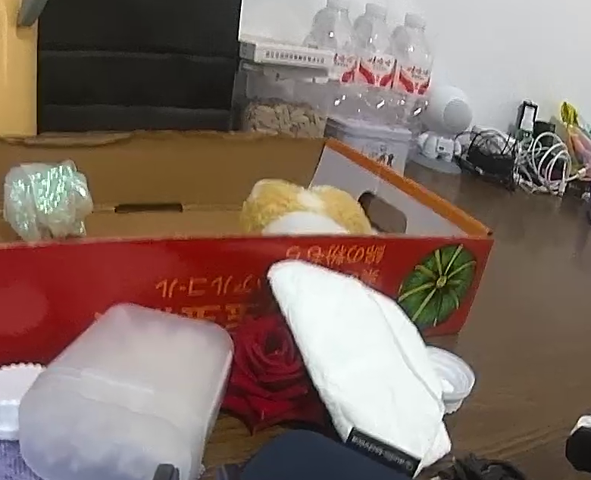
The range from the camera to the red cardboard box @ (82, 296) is 24.0 cm.
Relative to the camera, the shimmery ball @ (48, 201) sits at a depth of 35.5 cm.
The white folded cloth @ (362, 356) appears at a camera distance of 25.1 cm.
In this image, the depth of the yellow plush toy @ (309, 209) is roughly 37.6 cm.
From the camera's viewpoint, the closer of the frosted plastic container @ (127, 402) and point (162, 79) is the frosted plastic container @ (127, 402).
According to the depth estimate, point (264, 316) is 26.0 cm from the camera.
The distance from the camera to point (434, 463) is 24.2 cm.
